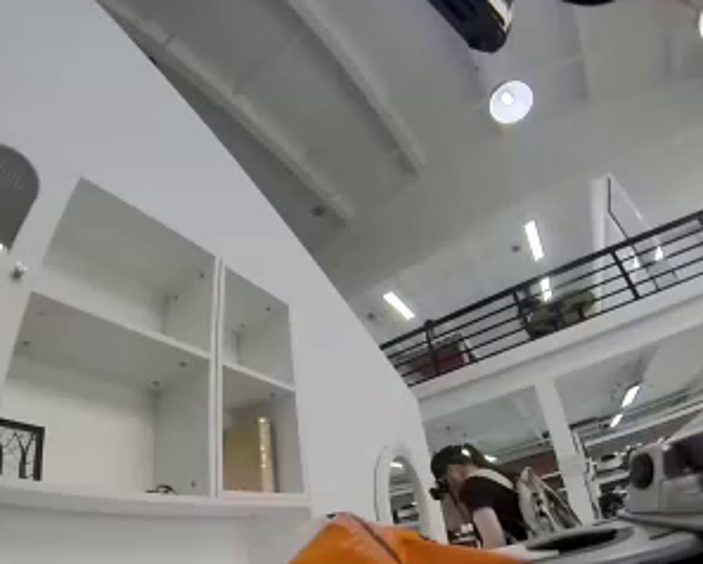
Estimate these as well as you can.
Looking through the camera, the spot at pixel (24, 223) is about 0.50 metres away.
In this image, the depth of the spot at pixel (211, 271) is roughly 0.85 metres.
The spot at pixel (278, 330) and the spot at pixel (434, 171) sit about 2.96 metres from each other.
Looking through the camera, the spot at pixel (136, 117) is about 1.24 metres away.
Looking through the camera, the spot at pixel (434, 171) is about 3.54 metres away.
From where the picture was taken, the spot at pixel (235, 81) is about 2.70 metres away.
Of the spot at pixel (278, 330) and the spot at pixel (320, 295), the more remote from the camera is the spot at pixel (320, 295).
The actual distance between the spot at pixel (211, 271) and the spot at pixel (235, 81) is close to 2.46 metres.
